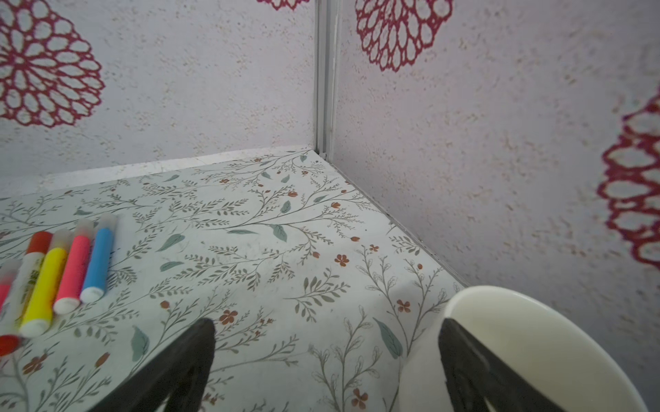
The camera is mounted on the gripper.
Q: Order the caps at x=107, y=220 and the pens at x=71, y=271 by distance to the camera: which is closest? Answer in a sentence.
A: Between the caps at x=107, y=220 and the pens at x=71, y=271, the lens is nearest to the pens.
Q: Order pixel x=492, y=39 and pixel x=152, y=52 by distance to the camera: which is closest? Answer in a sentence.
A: Between pixel x=492, y=39 and pixel x=152, y=52, the lens is nearest to pixel x=492, y=39.
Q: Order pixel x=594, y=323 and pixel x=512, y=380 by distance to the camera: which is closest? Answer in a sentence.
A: Between pixel x=594, y=323 and pixel x=512, y=380, the lens is nearest to pixel x=512, y=380.
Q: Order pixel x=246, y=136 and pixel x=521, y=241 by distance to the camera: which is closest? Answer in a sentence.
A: Between pixel x=246, y=136 and pixel x=521, y=241, the lens is nearest to pixel x=521, y=241.
